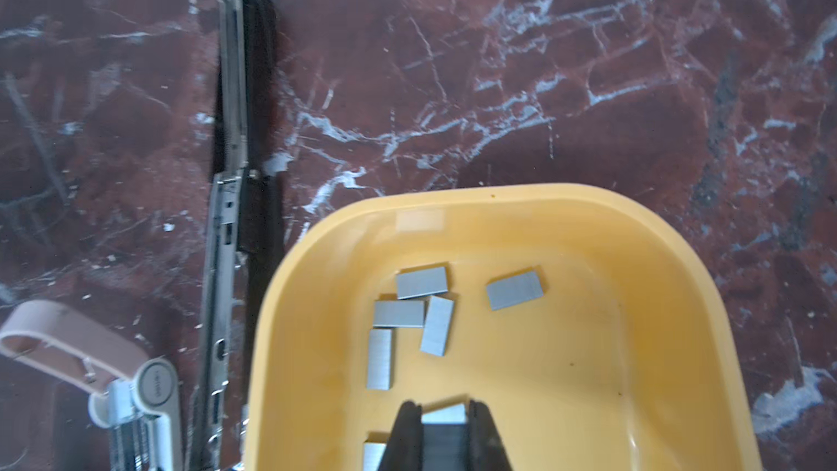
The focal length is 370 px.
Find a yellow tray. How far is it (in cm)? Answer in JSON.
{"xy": [601, 369], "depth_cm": 17.7}
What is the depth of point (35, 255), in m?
0.251
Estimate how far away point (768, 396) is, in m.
0.165
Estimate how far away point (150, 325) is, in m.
0.225
